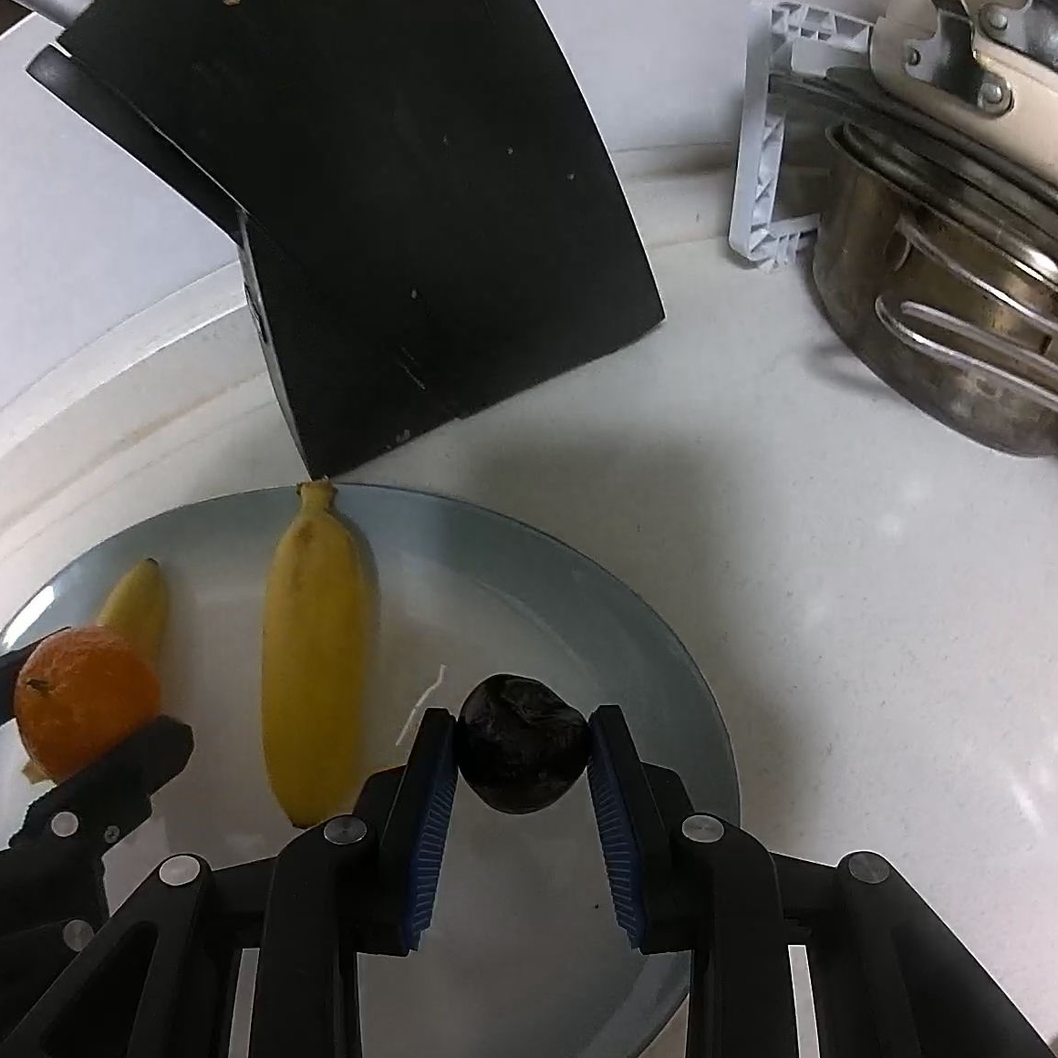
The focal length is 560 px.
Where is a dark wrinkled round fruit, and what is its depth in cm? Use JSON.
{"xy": [523, 742], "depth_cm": 10.7}
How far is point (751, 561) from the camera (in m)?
0.18
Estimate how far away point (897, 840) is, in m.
0.13
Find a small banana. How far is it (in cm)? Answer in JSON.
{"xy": [135, 601], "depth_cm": 16.8}
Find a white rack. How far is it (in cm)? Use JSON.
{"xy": [769, 131], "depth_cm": 19.1}
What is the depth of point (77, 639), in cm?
11.5
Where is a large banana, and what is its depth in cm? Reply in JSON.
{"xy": [317, 660], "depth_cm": 14.7}
